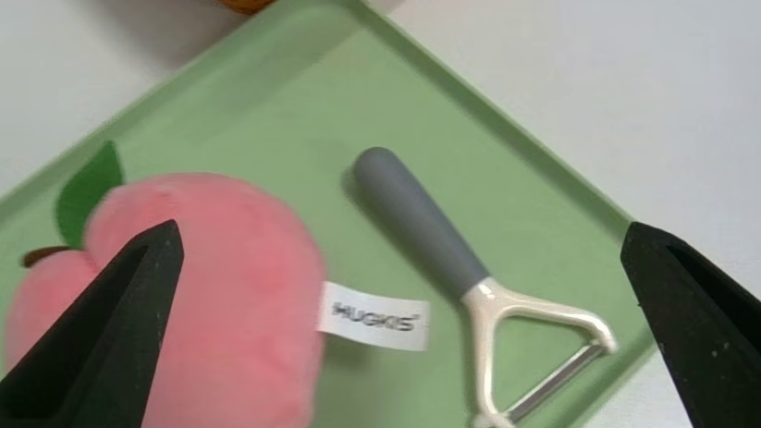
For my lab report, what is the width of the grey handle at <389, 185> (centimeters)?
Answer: 2.2 centimetres.
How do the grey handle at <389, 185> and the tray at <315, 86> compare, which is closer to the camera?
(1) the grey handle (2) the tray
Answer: (1)
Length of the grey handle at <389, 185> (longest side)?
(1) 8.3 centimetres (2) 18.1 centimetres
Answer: (1)
